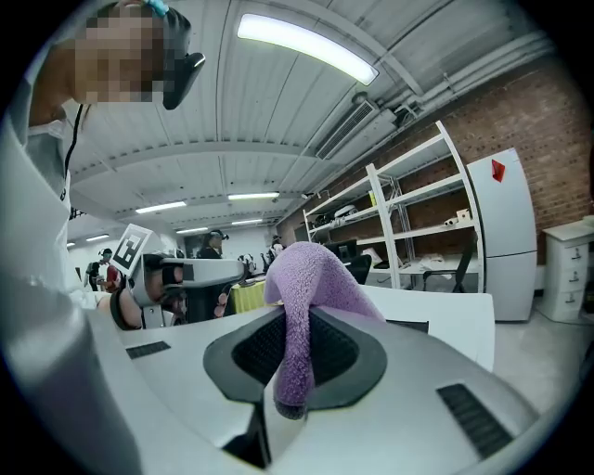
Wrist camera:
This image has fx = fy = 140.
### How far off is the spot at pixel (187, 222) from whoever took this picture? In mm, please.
Depth: 4600 millimetres.

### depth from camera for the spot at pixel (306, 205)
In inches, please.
I'd say 181.3 inches.

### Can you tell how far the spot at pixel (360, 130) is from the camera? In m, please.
About 1.728 metres from the camera.

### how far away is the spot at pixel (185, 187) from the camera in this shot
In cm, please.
The spot at pixel (185, 187) sits about 277.1 centimetres away.

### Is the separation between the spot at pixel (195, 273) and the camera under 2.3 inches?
nope

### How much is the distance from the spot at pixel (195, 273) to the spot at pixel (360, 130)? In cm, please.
Just about 254.2 centimetres.

